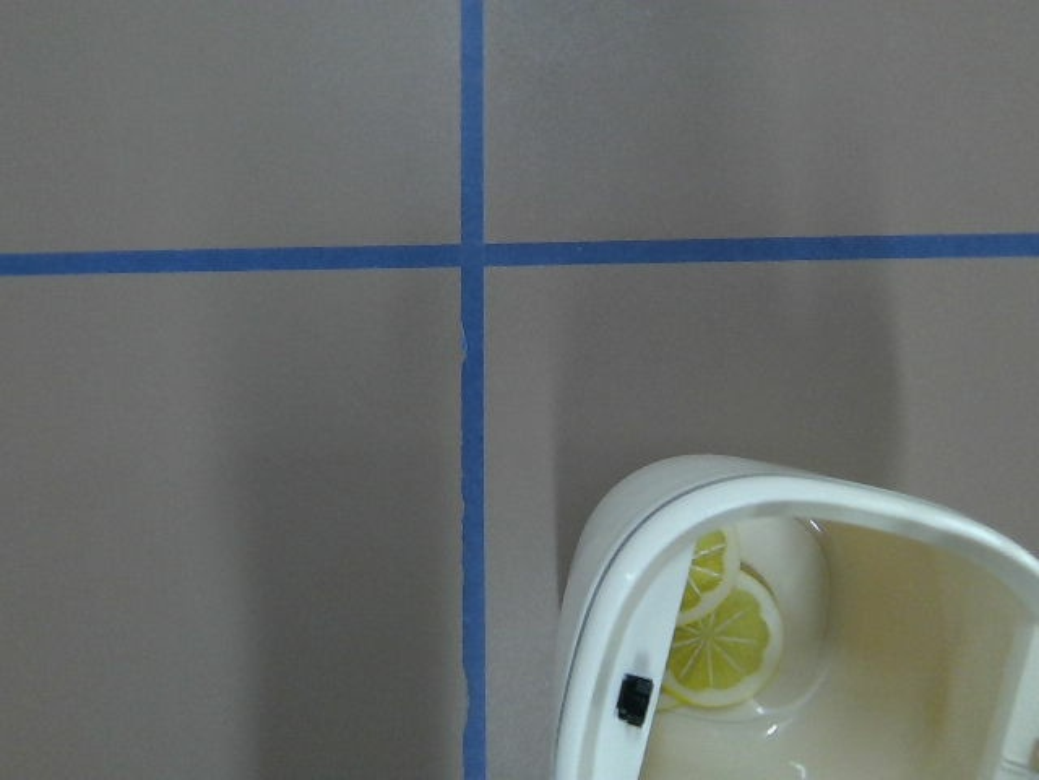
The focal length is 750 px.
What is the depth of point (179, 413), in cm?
33.4
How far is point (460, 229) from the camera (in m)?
0.330
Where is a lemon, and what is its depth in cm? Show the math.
Pixel: (723, 658)
Edge pixels: (674, 697), (776, 607)
Size in pixels = √((776 − 674)² + (697 − 607)²) = 136 px
Real size ≈ 5.7 cm
Depth = focal length × real size / size in pixels = 750 × 5.7 / 136 = 31.4 cm
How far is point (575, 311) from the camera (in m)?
0.328
